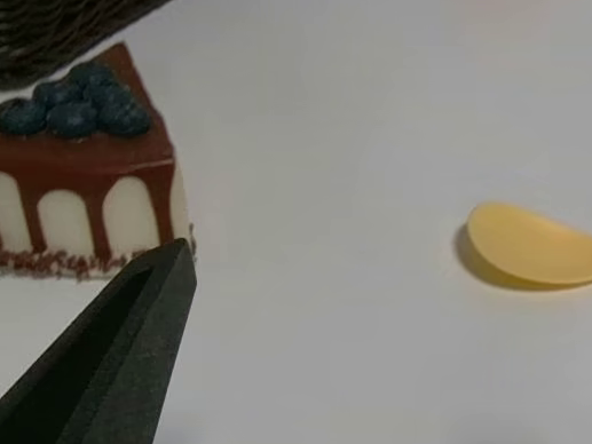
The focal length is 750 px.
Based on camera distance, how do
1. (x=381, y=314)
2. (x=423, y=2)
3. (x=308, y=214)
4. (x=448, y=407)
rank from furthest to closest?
(x=423, y=2)
(x=308, y=214)
(x=381, y=314)
(x=448, y=407)

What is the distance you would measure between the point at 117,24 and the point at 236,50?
6.0 cm

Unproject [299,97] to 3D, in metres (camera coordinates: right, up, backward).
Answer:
(0.003, 0.057, -0.360)

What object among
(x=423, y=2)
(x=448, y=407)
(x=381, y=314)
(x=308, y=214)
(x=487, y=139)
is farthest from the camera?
(x=423, y=2)

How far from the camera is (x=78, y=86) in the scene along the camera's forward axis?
25.8 cm

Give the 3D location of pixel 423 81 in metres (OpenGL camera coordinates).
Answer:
(0.064, 0.070, -0.377)

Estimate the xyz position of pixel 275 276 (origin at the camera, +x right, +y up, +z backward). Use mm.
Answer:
(-7, -19, -267)

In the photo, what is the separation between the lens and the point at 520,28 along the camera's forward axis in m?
0.43

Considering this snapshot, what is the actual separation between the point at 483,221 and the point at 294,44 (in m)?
0.17

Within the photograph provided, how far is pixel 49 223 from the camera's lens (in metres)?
0.25

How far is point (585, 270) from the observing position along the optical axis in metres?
0.26

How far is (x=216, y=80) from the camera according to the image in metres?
0.37

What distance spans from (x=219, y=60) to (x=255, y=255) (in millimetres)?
145

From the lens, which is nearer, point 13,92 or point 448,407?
point 448,407

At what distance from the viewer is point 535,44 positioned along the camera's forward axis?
413mm

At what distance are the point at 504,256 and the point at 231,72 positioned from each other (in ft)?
0.57

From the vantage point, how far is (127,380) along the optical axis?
0.327 ft

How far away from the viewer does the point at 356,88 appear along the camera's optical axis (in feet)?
1.21

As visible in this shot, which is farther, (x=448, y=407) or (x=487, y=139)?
(x=487, y=139)

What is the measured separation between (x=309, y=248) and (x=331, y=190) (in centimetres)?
3.7

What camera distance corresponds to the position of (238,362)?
0.776 ft

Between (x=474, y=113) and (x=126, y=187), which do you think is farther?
(x=474, y=113)

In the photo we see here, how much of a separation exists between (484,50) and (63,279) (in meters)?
0.25
